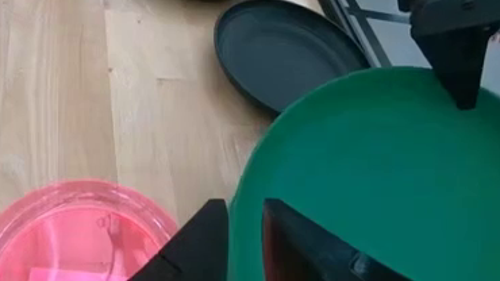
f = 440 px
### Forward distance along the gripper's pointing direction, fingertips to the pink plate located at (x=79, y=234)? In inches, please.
7.1

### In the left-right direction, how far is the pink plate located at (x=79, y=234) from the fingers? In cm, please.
left: 10.0

